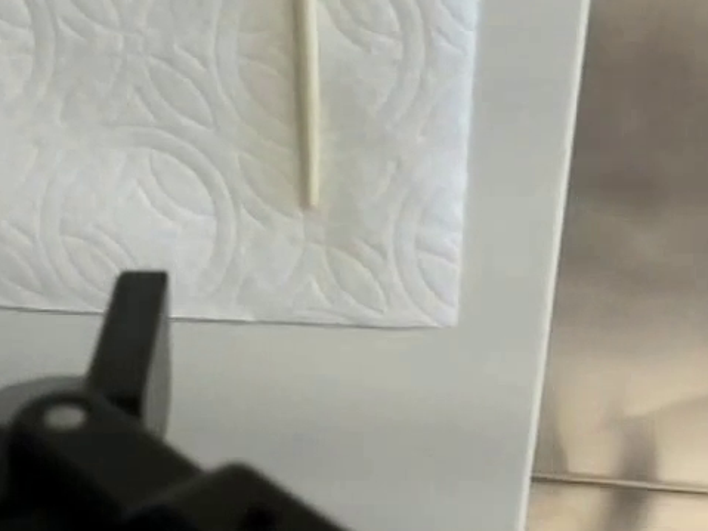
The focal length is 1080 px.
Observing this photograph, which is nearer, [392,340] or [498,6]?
[498,6]

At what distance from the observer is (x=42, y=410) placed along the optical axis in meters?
0.113

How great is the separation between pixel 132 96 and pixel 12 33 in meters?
0.038

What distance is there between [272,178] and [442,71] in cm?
5.6

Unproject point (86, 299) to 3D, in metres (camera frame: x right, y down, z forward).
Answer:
(-0.082, 0.010, 0.325)

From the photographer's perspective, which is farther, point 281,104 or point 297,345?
point 297,345

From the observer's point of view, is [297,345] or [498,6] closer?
[498,6]

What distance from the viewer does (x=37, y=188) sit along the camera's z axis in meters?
0.313

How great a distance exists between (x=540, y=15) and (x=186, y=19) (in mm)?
95

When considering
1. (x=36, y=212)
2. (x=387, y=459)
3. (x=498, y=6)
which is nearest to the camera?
(x=498, y=6)

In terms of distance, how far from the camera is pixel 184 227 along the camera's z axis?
31.6 centimetres

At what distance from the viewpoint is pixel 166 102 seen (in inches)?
11.92

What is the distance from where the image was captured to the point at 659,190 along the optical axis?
68.0 cm

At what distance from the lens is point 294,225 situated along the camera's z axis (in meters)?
0.315

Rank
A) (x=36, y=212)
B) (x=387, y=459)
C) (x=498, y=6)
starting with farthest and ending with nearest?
(x=387, y=459)
(x=36, y=212)
(x=498, y=6)

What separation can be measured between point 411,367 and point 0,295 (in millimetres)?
127

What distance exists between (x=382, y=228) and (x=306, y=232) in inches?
0.86

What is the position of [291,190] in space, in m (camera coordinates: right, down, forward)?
(-0.018, -0.022, 0.311)

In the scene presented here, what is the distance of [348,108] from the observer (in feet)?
0.990

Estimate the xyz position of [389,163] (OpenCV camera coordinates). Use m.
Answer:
(0.010, -0.029, 0.307)

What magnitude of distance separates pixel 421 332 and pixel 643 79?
383mm

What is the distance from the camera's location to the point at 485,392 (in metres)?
0.333

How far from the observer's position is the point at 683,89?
2.146 ft
